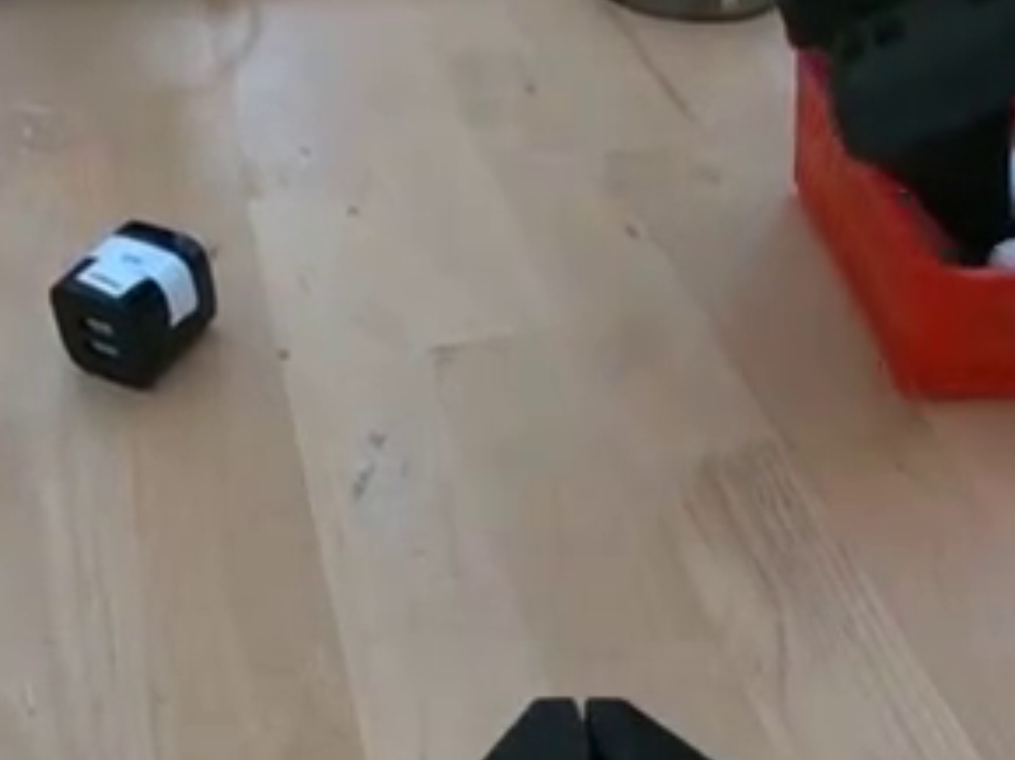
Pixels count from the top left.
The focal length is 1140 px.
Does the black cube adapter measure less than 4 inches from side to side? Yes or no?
yes
